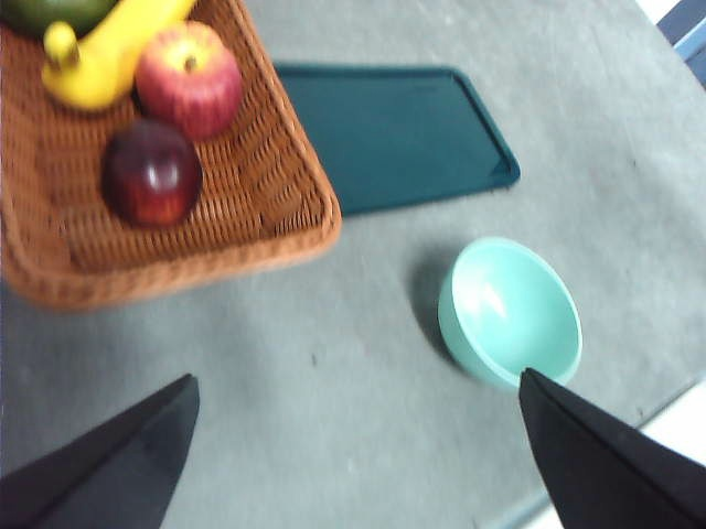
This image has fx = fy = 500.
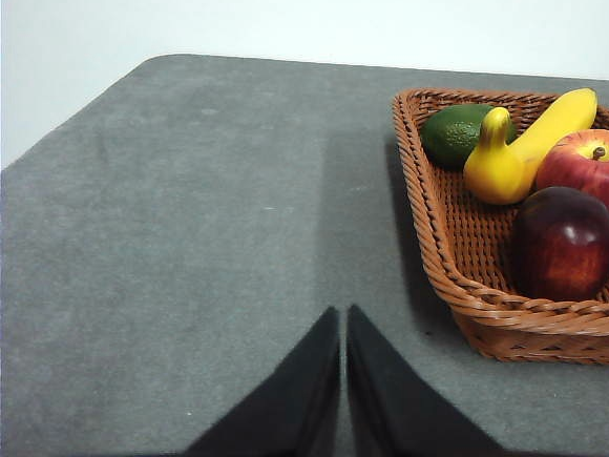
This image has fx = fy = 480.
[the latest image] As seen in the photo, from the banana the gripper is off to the left.
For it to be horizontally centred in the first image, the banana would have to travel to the right.
